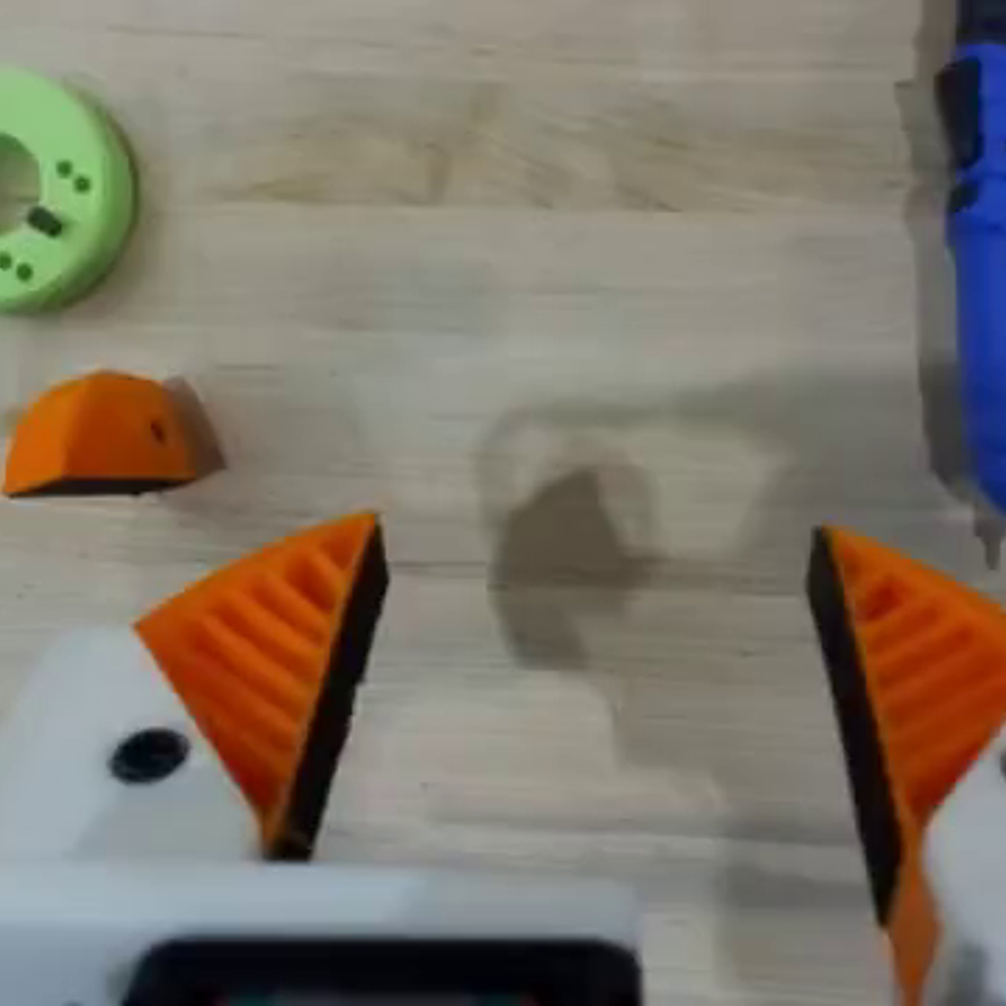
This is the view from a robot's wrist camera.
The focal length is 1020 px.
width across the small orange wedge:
0.041 metres.
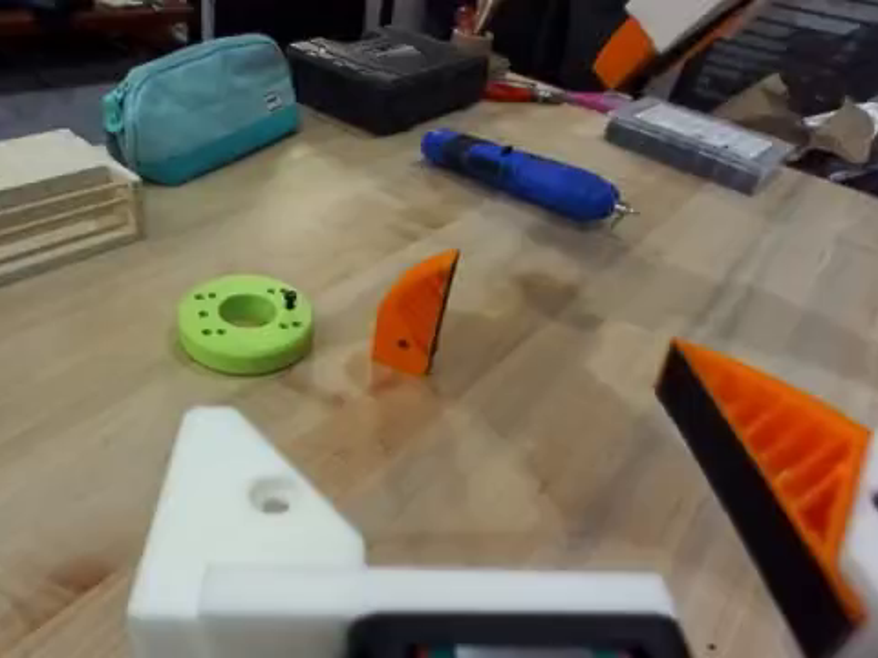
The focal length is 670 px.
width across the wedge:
0.039 metres.
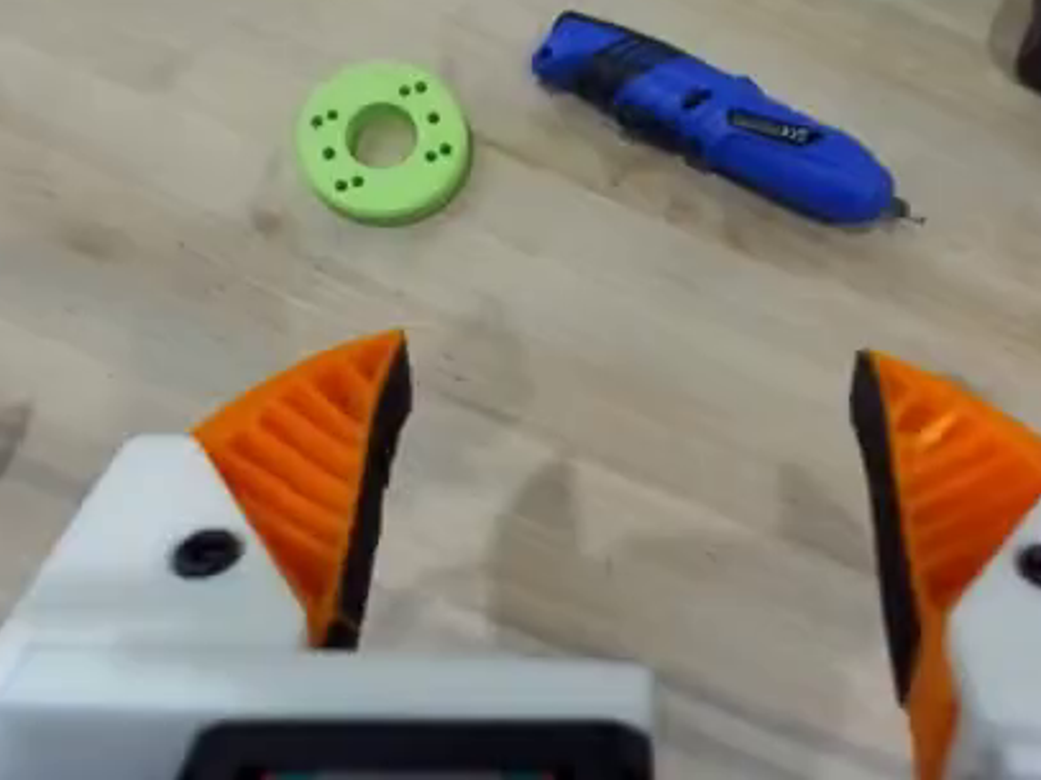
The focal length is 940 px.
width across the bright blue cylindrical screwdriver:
0.051 metres.
